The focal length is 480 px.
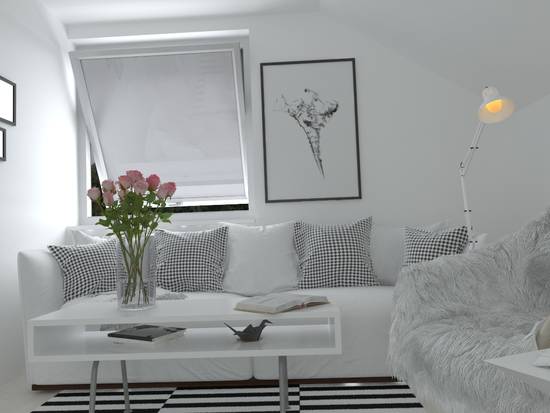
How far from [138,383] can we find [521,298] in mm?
1905

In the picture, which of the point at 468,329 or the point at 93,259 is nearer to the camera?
the point at 468,329

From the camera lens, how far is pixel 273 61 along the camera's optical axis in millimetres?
3654

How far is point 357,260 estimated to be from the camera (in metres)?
2.95

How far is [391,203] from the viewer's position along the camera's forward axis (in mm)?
3556

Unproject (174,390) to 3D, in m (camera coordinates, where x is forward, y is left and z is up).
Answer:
(2.52, 0.53, -0.97)

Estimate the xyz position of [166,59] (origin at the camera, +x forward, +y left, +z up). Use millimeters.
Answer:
(3630, 829, 1115)

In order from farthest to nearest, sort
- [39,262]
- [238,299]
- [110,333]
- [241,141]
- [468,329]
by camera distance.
[241,141], [39,262], [238,299], [110,333], [468,329]

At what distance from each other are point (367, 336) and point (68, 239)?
7.82 ft

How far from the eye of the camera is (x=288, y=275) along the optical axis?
2.98 m

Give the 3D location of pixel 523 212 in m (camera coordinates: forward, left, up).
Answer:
(3.43, -1.79, -0.04)

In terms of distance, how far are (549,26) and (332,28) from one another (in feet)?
5.28

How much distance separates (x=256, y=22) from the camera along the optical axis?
12.1ft

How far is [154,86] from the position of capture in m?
3.72

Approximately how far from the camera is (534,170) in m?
3.26

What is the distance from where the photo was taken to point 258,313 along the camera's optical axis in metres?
1.81

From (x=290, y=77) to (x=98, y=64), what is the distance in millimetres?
1484

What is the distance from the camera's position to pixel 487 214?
11.5ft

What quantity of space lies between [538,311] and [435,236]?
98 centimetres

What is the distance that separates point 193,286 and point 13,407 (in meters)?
1.14

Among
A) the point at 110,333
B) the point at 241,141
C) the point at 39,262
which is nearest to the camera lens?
the point at 110,333

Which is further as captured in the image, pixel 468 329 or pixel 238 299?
pixel 238 299

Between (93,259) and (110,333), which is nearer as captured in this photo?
(110,333)
